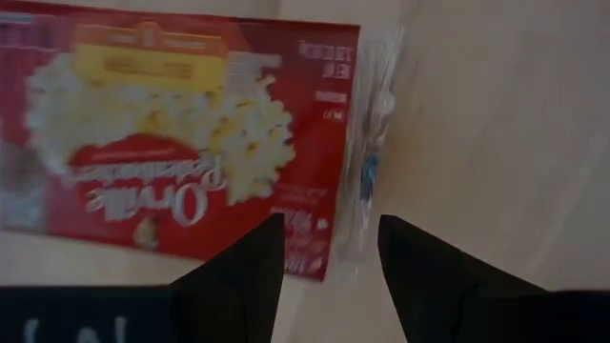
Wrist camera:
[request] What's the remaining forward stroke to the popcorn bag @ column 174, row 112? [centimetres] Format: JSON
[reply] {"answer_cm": 3.5}
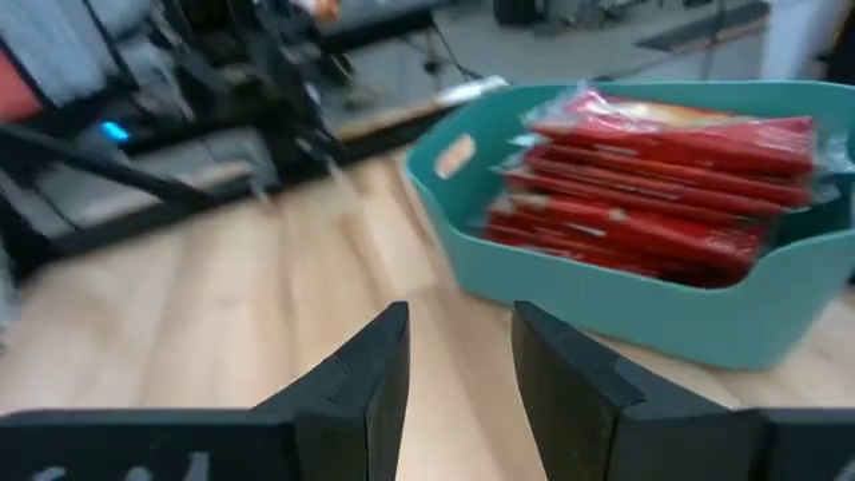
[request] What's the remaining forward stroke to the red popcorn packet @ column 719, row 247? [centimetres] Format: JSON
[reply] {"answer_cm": 14.5}
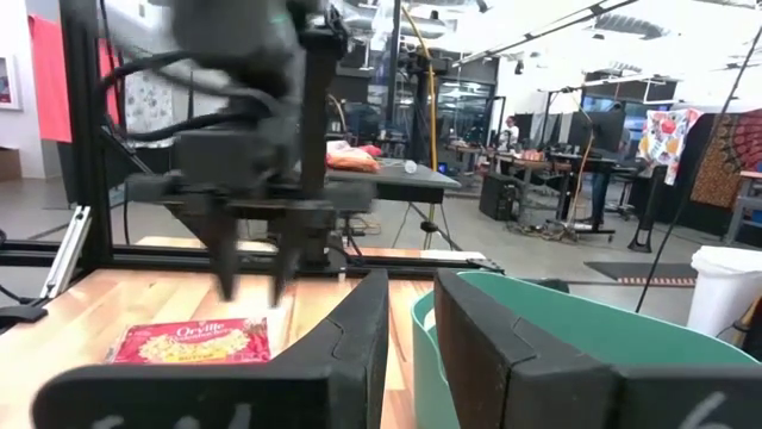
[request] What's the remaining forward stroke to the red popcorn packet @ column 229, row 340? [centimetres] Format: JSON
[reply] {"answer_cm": 29.3}
